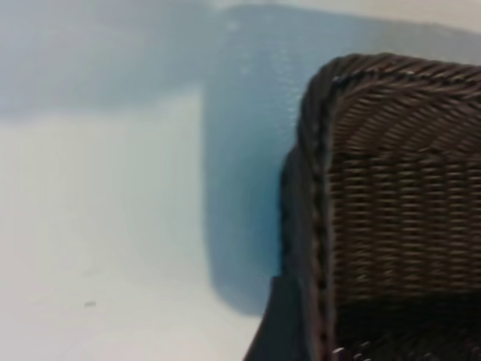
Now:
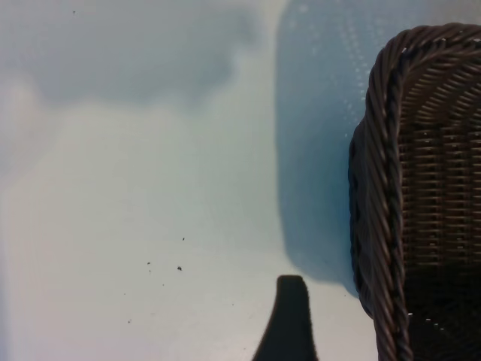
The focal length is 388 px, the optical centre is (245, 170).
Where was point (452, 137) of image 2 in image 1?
[381, 168]
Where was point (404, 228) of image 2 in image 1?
[334, 265]
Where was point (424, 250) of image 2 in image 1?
[353, 283]
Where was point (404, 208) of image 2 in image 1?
[334, 240]
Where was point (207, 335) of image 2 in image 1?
out of view
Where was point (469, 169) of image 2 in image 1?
[397, 201]
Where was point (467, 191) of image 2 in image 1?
[395, 223]
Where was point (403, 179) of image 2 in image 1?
[334, 210]
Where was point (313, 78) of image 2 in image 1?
[243, 101]
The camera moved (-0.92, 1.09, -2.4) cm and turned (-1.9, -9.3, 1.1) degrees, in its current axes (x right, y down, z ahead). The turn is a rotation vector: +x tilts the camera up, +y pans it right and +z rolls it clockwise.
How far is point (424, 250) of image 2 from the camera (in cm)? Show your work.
In image 1: (353, 283)
Lens distortion: small
Without the rotation = (353, 283) rotated by (1.9, 9.3, -1.1) degrees = (426, 273)
Disparity in y = 273 - 250 = 23 px
Pixels from centre = 273 - 170 = 103 px
Depth = (focal length * move down - pixels from centre * move ahead) / disparity = (388 * 1.09 - 103 * (-2.4)) / 23 = (422.92 - (-247.2)) / 23 = 670.12 / 23 = 29.1 cm
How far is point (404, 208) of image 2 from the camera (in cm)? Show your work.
In image 1: (334, 240)
Lens distortion: small
Without the rotation = (334, 240) rotated by (1.9, 9.3, -1.1) degrees = (404, 228)
Disparity in y = 228 - 208 = 20 px
Pixels from centre = 228 - 170 = 58 px
Depth = (focal length * move down - pixels from centre * move ahead) / disparity = (388 * 1.09 - 58 * (-2.4)) / 20 = (422.92 - (-139.2)) / 20 = 562.12 / 20 = 28.1 cm
